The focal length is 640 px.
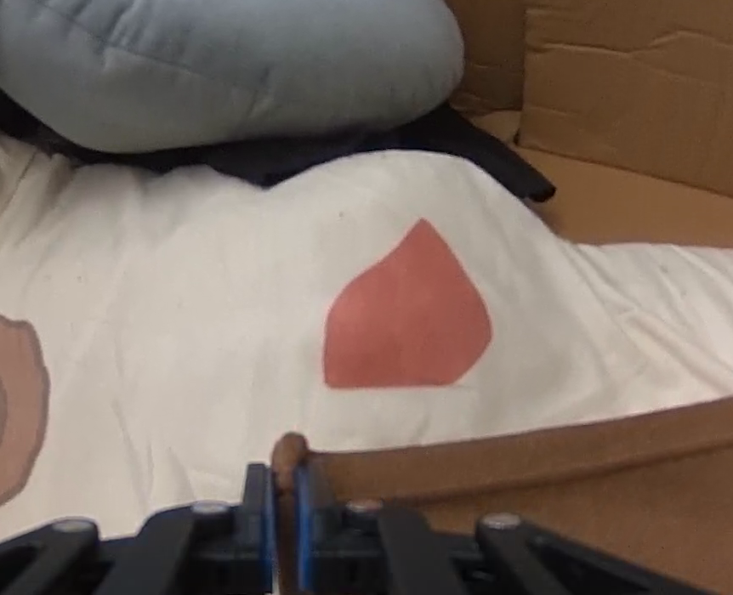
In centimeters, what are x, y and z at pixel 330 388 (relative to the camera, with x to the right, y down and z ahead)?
(-1.1, 2.8, 19.6)

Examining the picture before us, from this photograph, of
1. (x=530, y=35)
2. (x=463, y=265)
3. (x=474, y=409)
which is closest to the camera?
(x=474, y=409)

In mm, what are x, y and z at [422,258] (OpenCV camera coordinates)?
(20, -14, 227)

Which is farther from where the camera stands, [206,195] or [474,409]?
[206,195]

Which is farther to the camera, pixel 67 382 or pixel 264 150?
pixel 264 150

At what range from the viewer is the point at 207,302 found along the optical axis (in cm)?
20.6

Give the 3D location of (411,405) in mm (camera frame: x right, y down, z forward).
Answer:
(15, 34, 200)

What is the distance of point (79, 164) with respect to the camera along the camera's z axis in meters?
0.279

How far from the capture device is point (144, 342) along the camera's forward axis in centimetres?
19.9

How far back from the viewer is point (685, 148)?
38.6 centimetres

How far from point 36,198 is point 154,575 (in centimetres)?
23.2

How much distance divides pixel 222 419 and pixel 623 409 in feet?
0.493

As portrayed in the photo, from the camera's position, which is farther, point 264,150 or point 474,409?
point 264,150

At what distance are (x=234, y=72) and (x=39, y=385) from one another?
136 mm

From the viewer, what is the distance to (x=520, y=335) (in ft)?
0.756

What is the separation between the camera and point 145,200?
0.244 metres

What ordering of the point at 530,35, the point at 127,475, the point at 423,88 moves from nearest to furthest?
the point at 127,475
the point at 423,88
the point at 530,35

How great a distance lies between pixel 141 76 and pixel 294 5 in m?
0.072

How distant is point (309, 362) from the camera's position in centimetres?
19.9

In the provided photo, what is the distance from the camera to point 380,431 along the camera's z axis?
7.59 inches

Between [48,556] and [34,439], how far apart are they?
12.8cm

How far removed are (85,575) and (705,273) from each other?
301 millimetres

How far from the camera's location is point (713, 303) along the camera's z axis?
10.60 inches
